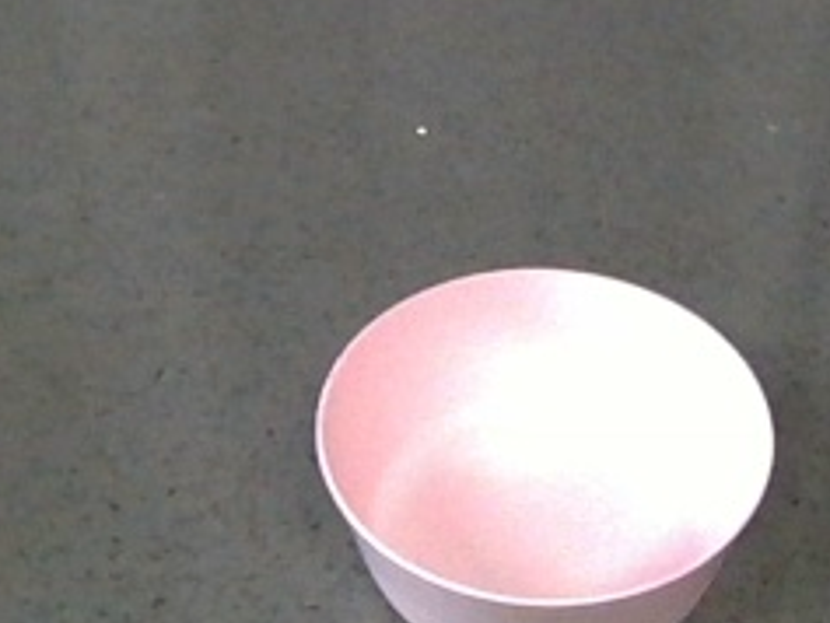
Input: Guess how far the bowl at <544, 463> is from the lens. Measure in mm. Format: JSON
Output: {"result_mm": 423}
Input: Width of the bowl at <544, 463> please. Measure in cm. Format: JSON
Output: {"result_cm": 11.9}
